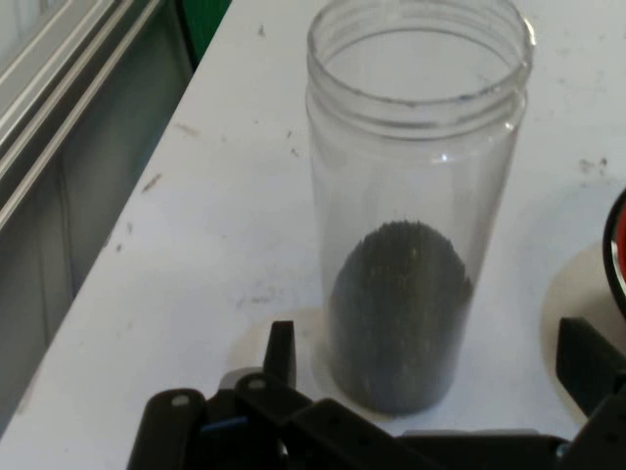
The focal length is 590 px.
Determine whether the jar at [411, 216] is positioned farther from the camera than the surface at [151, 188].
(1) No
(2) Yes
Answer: (1) No
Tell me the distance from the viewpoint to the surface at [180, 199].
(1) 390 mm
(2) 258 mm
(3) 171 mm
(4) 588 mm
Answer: (1) 390 mm
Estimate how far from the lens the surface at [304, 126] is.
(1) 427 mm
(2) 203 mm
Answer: (1) 427 mm
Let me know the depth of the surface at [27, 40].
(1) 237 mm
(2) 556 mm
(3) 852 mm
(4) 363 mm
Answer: (2) 556 mm
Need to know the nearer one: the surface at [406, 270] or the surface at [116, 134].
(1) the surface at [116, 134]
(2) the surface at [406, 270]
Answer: (2) the surface at [406, 270]
